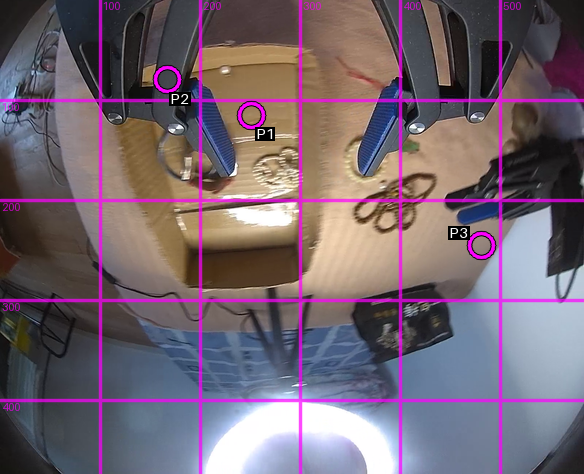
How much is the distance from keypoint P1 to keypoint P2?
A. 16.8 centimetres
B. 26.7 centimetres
A
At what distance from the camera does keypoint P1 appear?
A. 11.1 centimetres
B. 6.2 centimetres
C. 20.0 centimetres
C
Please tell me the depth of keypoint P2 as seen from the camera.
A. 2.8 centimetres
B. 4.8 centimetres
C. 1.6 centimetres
B
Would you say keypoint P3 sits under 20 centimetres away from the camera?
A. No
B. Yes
A
